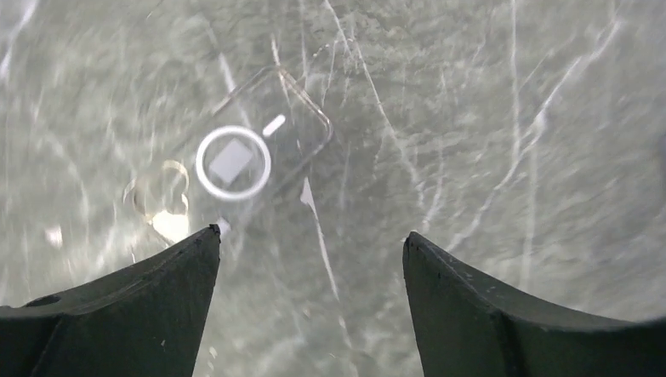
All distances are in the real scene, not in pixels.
> Tell me how far it is between the spot at (604, 277) and the spot at (62, 364).
about 441 millimetres
> I need to know if the spot at (665, 154) is closer than 720 millimetres to the camera.
yep
> Determine whether the spot at (62, 364) is positioned at a distance of less than 30 millimetres from the camera.
nope
> Which of the spot at (327, 35) and the spot at (600, 265) is at the front, depth-wise?
the spot at (327, 35)
> Which has the lower depth value, the spot at (604, 277) or the spot at (237, 375)?
the spot at (237, 375)
> What's the depth of the spot at (541, 57) in this frame?
about 350 millimetres
> how far away is the spot at (665, 154) from the spot at (237, 375)
about 470 millimetres
